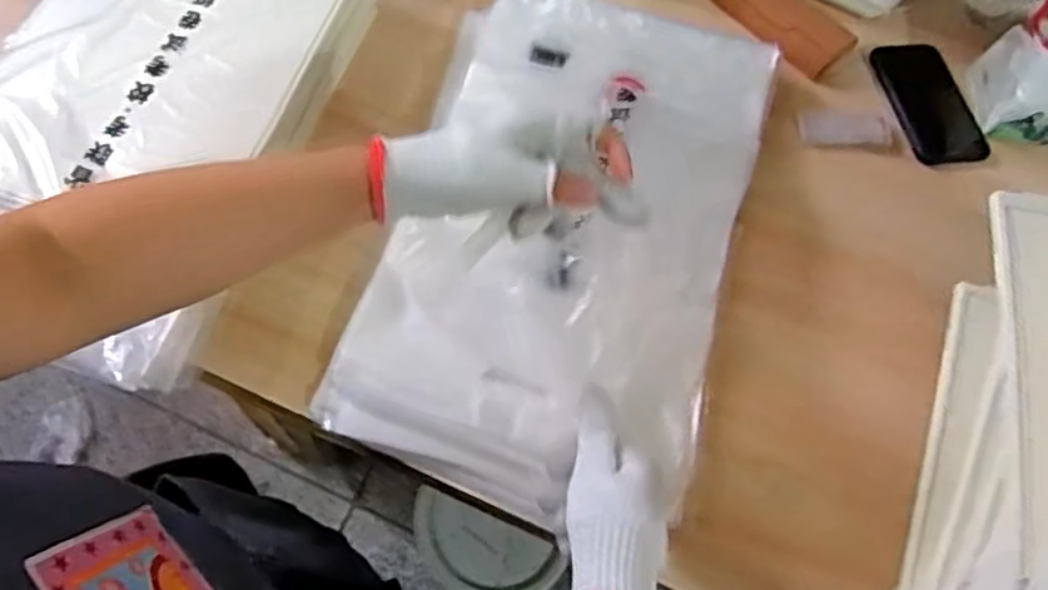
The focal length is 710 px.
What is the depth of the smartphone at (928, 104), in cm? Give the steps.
Opposite edges: (898, 45), (958, 163)
Real size parallel to the image plane ≈ 14.3 cm
Size in the image = √((958 − 898)² + (163 − 45)²) = 132 px
Distance from the camera = focal length × real size ÷ size in the image = 710 × 14.3 ÷ 132 = 76.9 cm
